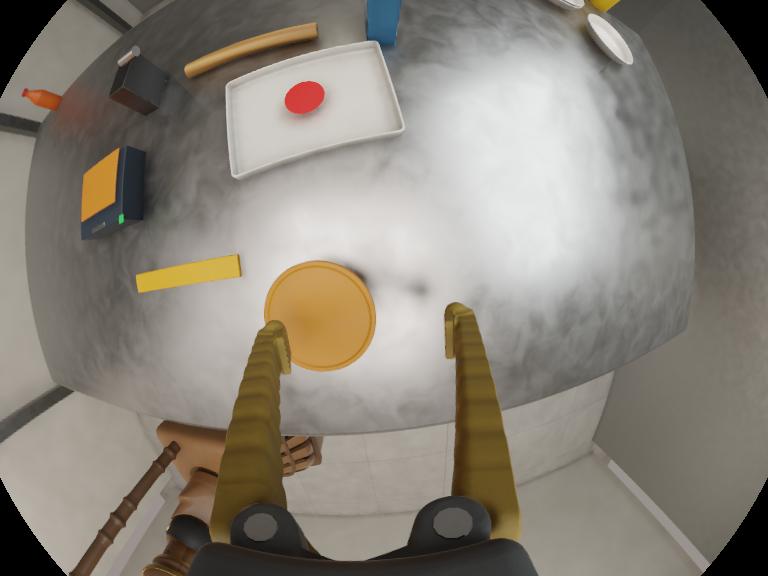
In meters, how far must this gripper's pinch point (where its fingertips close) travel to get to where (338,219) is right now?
0.144

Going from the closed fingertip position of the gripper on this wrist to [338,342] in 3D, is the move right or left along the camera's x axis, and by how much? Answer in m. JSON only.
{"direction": "left", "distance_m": 0.033}

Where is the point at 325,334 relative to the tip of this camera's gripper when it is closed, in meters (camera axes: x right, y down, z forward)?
(-0.046, 0.009, 0.040)

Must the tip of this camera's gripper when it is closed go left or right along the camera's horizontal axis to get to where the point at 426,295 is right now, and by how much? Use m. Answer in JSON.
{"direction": "right", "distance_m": 0.069}

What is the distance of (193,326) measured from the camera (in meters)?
0.308

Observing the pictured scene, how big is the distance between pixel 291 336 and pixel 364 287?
0.098m

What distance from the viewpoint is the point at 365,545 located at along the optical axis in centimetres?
117.8

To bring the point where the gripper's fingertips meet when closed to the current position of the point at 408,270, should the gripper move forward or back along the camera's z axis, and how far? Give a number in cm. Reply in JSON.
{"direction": "forward", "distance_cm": 8.2}

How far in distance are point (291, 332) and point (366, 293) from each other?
0.094 m

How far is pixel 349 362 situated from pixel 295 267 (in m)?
0.118

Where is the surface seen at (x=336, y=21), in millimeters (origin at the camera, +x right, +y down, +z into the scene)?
(-73, -410, 240)

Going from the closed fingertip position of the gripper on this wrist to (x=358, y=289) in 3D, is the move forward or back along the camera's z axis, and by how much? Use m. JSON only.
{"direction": "forward", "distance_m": 0.034}

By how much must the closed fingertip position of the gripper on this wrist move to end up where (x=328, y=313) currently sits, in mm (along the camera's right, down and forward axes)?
(-42, -14, 36)

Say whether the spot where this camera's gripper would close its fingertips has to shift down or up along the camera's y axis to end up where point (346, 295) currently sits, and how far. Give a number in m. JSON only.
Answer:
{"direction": "up", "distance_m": 0.033}

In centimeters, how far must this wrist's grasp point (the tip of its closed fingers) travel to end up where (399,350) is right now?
11.3

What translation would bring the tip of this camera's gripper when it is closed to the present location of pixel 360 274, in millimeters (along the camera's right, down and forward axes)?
(-12, -57, 79)

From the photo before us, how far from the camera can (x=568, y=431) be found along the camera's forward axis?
144.5 centimetres

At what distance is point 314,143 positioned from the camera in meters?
0.276

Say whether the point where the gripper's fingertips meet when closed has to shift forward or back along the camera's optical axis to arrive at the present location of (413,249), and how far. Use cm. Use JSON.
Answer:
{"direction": "forward", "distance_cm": 7.8}

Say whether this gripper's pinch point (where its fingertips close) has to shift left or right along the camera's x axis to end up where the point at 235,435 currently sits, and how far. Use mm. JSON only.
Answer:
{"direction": "left", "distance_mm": 41}
